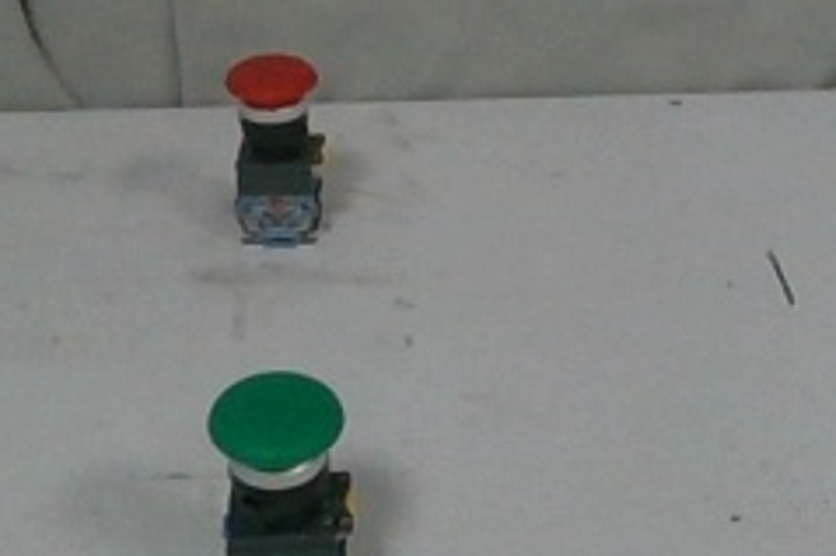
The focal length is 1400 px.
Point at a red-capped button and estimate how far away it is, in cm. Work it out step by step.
Pixel: (271, 78)
Edges: (225, 82), (316, 82)
Span in pixels = 316 − 225 = 91 px
True span ≈ 3.7 cm
Distance = focal length × true span ÷ span in pixels = 1400 × 3.7 ÷ 91 = 56.9 cm
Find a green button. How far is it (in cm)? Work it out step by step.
Pixel: (271, 424)
Edges: (208, 421), (341, 421)
Span in pixels = 341 − 208 = 133 px
True span ≈ 3.7 cm
Distance = focal length × true span ÷ span in pixels = 1400 × 3.7 ÷ 133 = 38.9 cm
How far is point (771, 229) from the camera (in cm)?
60.0
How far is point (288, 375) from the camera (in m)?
0.401
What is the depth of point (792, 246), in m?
0.586
